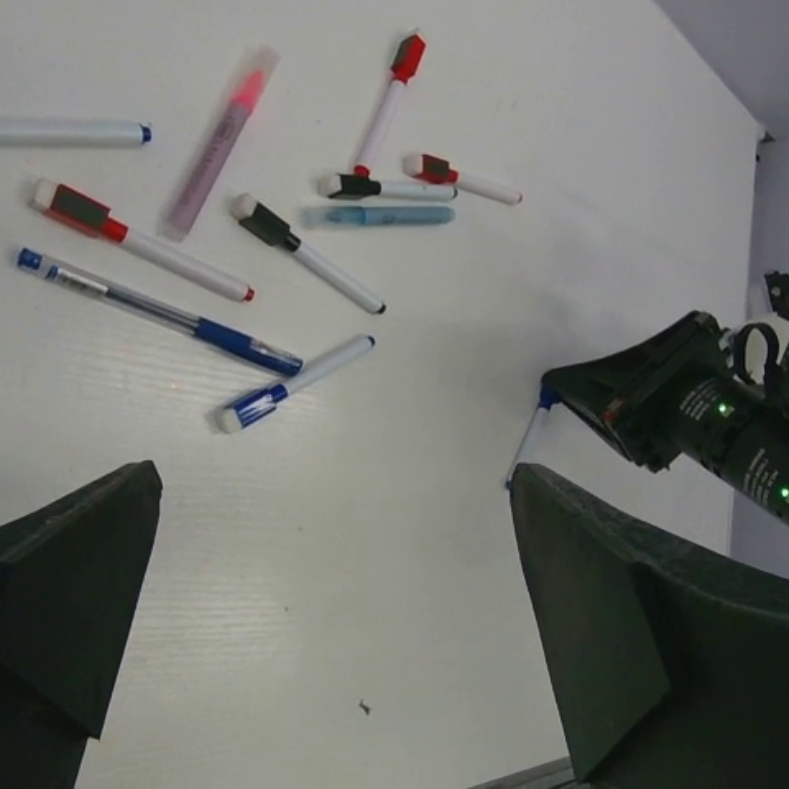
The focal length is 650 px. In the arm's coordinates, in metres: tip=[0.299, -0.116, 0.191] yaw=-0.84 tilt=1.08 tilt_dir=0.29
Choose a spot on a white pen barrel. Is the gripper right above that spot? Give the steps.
White pen barrel: pixel (346, 283)
Spot straight below the gripper: (94, 451)
Error right in the picture ≈ 0.139 m
Error up in the picture ≈ 0.095 m
Picture right, in the arm's axes = (cos(yaw), sin(yaw)) = (cos(-0.84), sin(-0.84)) = (0.667, -0.745)
Picture up, in the arm's axes = (-sin(yaw), cos(yaw)) = (0.745, 0.667)
Move = error right × picture right + error up × picture up = 0.139 × (0.667, -0.745) + 0.095 × (0.745, 0.667) = (0.163, -0.040) m
New position = tip + move = (0.299, -0.116) + (0.163, -0.040) = (0.462, -0.156) m
Length of the move = √(0.163² + (-0.040)²) = 0.168 m
Lined up (within 0.02 m)? 0.168 ≥ 0.02, so no
